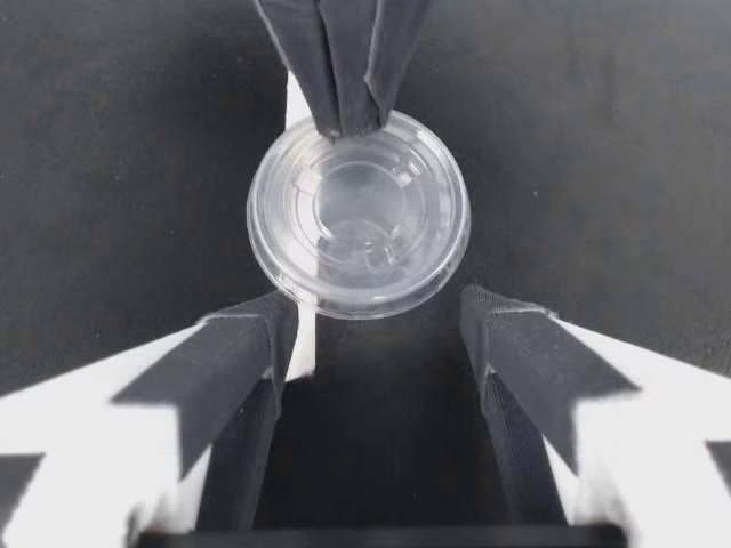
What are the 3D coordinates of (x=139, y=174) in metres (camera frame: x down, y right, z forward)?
(-0.024, -0.061, 0.179)

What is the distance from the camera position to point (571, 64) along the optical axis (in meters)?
0.195

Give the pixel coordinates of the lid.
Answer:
[360,214]

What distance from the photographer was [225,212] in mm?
177

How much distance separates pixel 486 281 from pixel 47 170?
0.362 ft

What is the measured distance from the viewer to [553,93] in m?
0.192

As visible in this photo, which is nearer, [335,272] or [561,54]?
[335,272]

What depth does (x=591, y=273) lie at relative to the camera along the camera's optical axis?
17.7cm

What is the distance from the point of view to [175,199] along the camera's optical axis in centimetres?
17.7

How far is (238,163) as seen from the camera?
0.181 meters

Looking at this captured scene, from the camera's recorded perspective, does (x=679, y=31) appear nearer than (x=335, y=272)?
No

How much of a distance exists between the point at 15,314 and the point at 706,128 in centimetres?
17.7

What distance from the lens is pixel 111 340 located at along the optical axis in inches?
6.55

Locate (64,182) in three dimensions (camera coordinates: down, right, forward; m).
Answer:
(-0.021, -0.079, 0.177)

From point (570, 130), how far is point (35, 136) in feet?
0.442

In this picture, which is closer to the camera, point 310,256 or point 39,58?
point 310,256

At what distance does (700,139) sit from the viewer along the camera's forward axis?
190 millimetres
